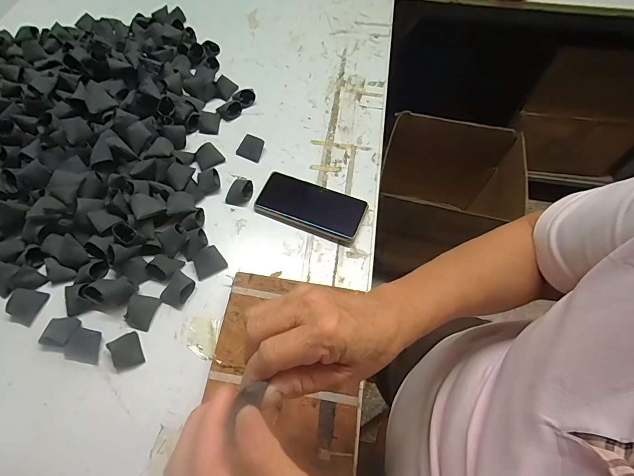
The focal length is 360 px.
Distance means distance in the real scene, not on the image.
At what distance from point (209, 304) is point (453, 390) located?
30.7cm

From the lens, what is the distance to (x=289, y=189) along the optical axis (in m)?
0.563

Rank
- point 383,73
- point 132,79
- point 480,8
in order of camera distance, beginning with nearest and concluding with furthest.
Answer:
point 132,79, point 383,73, point 480,8

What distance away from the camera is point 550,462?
234mm

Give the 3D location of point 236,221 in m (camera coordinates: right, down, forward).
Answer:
(-0.123, -0.026, 0.534)

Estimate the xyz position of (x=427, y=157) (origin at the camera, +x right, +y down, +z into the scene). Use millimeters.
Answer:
(377, -280, 1261)

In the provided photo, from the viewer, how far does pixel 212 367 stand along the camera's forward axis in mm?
421

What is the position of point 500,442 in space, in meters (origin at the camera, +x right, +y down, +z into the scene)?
(0.131, 0.148, 0.266)

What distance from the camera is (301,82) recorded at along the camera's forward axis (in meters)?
0.693

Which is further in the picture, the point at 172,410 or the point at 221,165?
the point at 221,165

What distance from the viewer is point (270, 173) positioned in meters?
0.563

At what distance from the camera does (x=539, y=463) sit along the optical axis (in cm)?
23.8

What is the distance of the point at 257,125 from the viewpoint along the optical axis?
622 mm

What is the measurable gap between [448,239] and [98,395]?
0.935 m

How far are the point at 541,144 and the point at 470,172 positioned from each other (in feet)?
0.713

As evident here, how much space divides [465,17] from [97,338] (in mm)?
990

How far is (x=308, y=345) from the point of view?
0.681ft

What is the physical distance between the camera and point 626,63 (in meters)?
0.951

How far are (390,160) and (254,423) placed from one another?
1.232m

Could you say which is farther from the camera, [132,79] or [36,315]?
[132,79]

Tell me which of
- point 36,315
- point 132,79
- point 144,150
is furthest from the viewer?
point 132,79

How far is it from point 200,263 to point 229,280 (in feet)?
0.161

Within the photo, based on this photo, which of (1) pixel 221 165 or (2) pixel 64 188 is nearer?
(2) pixel 64 188
